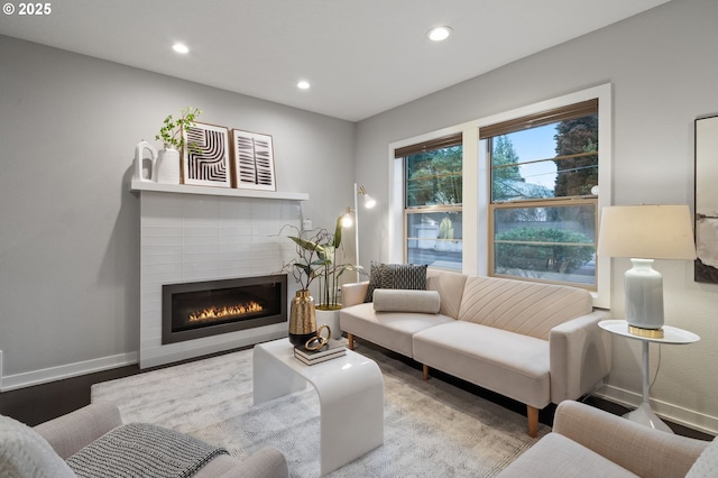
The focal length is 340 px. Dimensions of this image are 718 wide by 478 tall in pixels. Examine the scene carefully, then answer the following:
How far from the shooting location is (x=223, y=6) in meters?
2.22

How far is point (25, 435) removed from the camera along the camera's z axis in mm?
522

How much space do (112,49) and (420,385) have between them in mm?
3698

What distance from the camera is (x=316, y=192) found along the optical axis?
4320 millimetres

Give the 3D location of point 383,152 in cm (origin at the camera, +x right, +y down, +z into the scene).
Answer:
(31, -111, 431)

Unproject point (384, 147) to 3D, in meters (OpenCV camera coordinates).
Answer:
(0.32, -1.17, 4.29)

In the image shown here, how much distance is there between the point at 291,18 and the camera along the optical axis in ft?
7.75

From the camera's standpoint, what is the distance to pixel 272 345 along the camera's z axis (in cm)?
231

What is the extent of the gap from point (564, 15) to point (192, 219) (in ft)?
11.3

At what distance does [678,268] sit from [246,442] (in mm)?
2868

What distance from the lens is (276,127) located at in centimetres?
397

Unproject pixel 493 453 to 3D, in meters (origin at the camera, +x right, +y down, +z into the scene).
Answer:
(0.73, 1.16, 1.82)

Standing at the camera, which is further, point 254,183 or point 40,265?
point 254,183

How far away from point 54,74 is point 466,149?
3.64m

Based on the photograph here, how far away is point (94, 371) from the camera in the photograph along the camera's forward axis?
2.90 m

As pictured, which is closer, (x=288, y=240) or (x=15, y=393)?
(x=15, y=393)

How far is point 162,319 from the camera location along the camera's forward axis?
3082 millimetres

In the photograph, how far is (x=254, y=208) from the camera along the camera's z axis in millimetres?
3643

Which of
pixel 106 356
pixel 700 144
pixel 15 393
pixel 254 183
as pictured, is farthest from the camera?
pixel 254 183

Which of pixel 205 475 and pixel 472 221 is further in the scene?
pixel 472 221

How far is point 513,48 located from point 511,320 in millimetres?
2205

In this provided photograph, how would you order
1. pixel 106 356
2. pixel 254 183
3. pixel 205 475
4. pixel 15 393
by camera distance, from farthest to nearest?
pixel 254 183, pixel 106 356, pixel 15 393, pixel 205 475

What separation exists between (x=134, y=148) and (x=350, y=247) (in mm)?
2671
